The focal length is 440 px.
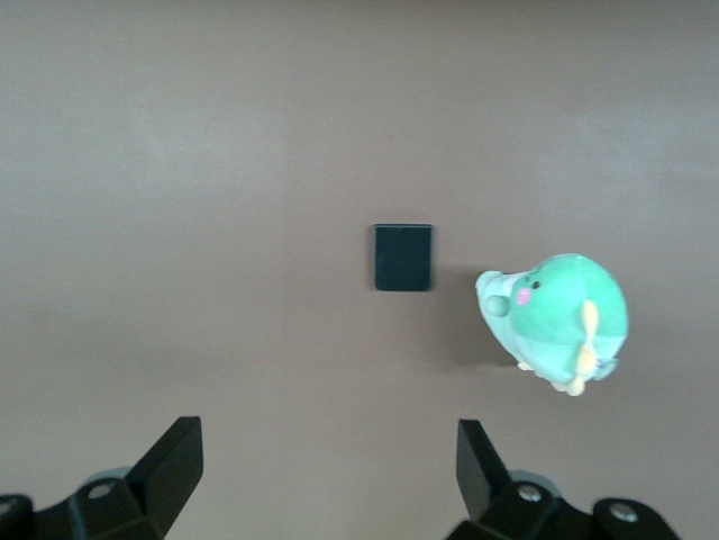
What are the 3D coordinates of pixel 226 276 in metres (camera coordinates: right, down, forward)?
(-0.180, 0.006, 0.576)

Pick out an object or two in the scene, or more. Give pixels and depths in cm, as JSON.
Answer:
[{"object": "small black phone", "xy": [403, 257], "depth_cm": 55.8}, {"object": "green plush dinosaur", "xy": [556, 316], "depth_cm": 39.2}]

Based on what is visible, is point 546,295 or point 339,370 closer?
point 546,295

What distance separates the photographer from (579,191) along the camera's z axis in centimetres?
54.3

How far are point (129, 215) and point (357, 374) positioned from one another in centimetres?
36.8

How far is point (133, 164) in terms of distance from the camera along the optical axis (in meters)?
0.561

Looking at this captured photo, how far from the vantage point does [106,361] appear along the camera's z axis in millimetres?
599

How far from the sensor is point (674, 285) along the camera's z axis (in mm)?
554

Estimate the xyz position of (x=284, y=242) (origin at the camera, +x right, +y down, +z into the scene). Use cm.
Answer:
(-10.1, -3.8, 56.7)

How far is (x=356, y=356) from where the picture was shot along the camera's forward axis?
585 millimetres

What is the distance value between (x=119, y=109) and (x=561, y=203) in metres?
0.575

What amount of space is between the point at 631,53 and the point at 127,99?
2.057ft

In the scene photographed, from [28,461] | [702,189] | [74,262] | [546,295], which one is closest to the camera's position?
[546,295]

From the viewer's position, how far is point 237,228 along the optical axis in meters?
0.567

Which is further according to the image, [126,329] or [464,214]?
[126,329]

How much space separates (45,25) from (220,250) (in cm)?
35.3

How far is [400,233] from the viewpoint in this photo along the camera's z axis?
1.817 ft

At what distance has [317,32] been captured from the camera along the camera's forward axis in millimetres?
530
